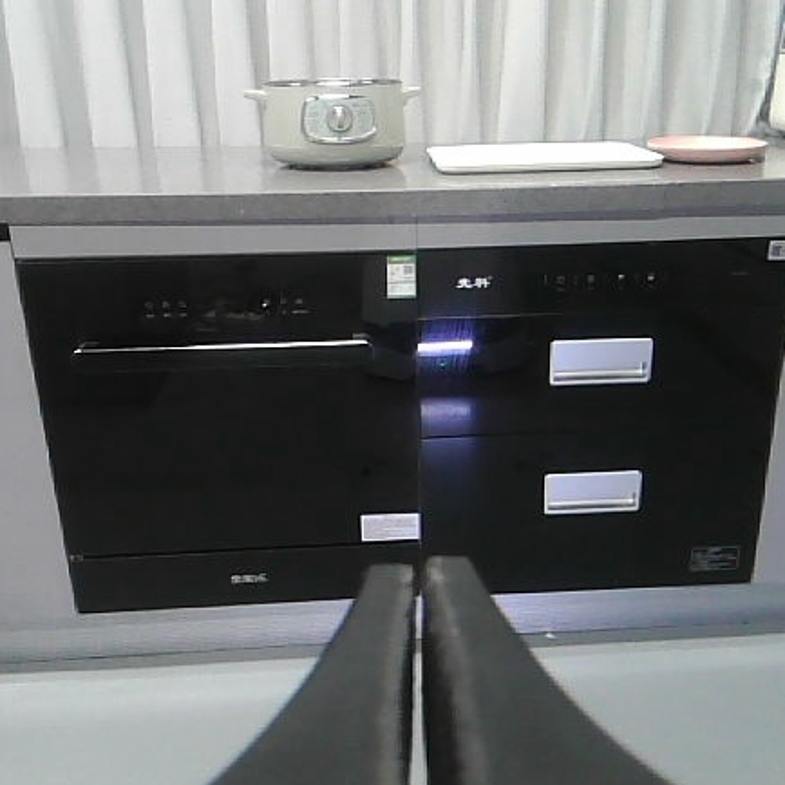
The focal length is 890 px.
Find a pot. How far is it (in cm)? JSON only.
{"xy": [321, 122], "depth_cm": 144.1}
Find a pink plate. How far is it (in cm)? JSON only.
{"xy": [682, 149], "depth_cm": 150.7}
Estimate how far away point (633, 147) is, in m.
1.625
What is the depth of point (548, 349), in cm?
142.3
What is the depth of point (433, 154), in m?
1.585
